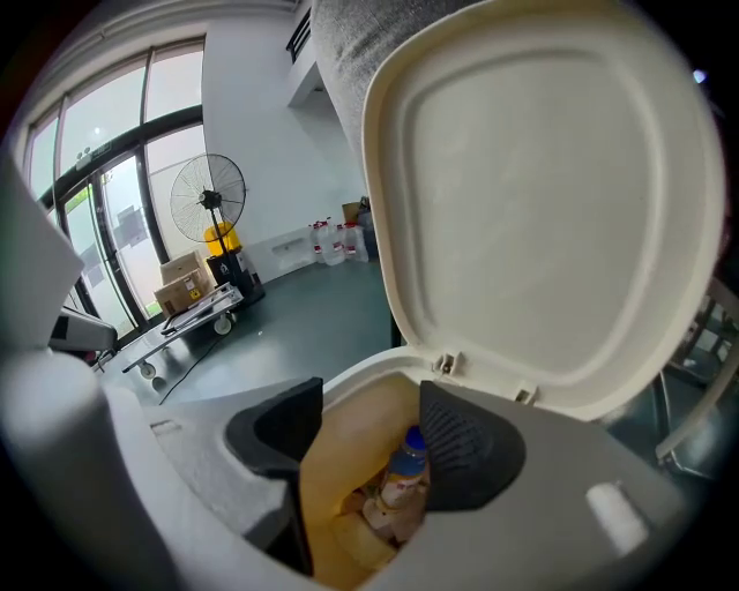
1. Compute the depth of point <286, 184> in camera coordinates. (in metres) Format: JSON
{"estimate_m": 2.06}
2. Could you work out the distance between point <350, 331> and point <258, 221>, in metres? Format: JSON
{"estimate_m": 2.07}
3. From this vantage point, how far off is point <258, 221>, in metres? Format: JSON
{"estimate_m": 1.97}
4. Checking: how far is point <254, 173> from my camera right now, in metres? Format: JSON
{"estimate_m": 1.76}
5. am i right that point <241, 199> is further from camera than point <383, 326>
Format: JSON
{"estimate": true}
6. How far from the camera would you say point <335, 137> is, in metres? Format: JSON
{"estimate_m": 2.26}
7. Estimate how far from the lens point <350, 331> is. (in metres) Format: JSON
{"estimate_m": 0.93}
